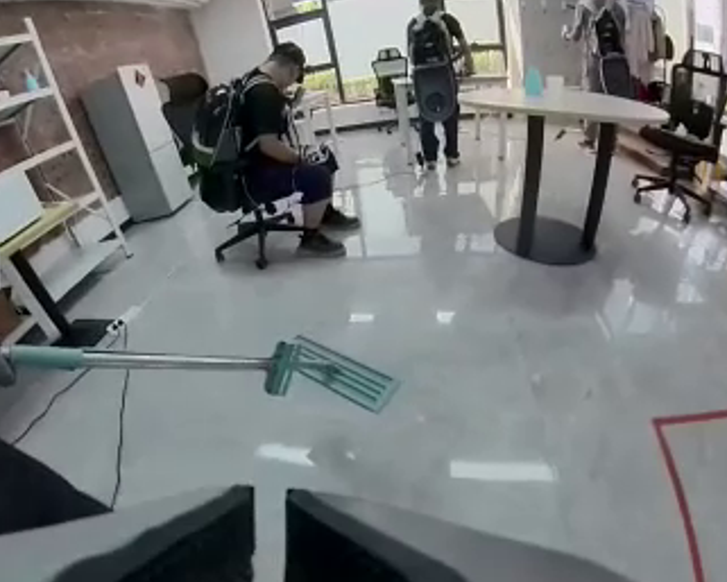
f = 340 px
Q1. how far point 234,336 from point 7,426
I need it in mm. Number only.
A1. 1031

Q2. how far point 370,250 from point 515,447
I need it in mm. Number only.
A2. 1062

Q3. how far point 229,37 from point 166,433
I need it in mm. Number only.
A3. 4929

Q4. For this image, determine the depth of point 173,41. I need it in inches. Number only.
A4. 143.5

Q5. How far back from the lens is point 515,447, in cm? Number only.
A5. 80.5

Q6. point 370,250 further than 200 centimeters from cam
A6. no

